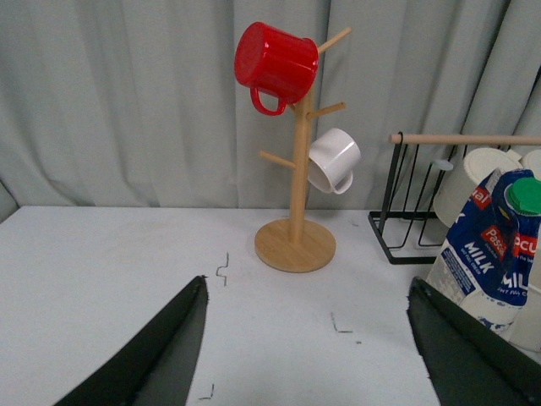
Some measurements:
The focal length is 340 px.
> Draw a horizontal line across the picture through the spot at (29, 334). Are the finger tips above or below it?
above
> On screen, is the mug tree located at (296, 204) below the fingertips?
no
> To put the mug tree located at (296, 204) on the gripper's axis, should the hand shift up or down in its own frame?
down
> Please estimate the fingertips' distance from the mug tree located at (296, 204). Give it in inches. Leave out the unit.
15.0
